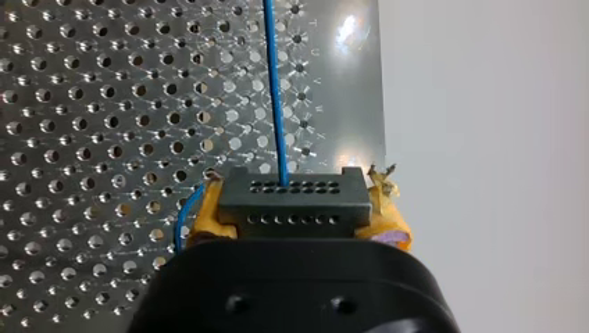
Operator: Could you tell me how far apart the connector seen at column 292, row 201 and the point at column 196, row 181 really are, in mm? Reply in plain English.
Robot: The distance of the connector seen at column 292, row 201 from the point at column 196, row 181 is about 204mm.
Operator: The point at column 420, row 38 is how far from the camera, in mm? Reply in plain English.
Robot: The estimated depth of the point at column 420, row 38 from the camera is 338mm.
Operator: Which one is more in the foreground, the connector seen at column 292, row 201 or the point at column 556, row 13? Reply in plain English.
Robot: Of the point at column 556, row 13 and the connector seen at column 292, row 201, the one nearer the lens is the connector seen at column 292, row 201.
